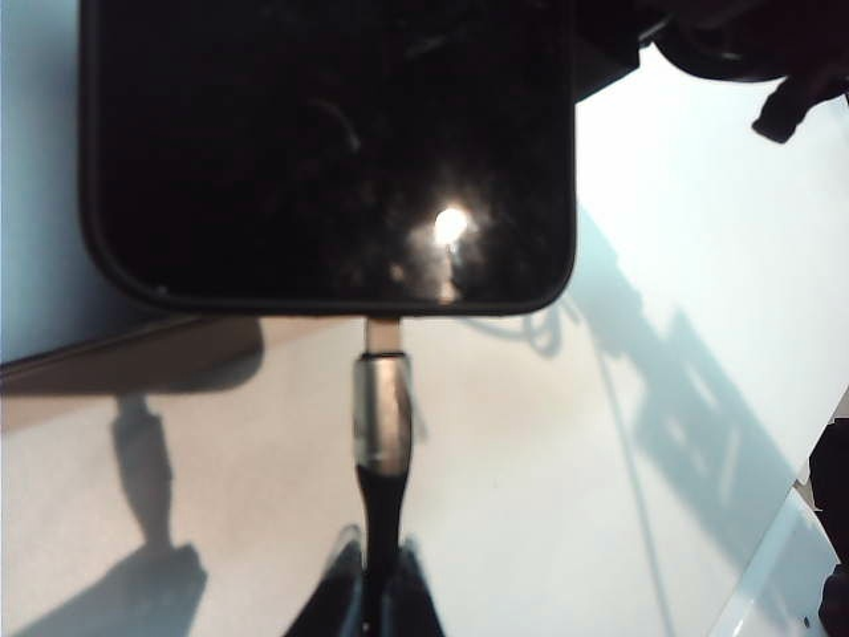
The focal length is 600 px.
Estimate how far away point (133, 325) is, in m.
0.138
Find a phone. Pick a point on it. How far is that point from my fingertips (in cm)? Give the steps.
Where the fingertips would meet: pixel (376, 561), depth ≈ 9.5 cm
Phone: pixel (325, 147), depth ≈ 9.5 cm
Ahead = object depth - fingertip depth = 9.5 - 9.5 = 0.0 cm
Right of the fingertips ≈ -0.8 cm
Down from the fingertips ≈ -6.5 cm
Distance = sqrt(ahead^2 + right^2 + down^2) = sqrt(0.0^2 + (-0.8)^2 + (-6.5)^2) = 6.5 cm
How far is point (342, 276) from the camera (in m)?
0.095
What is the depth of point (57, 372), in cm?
13.3
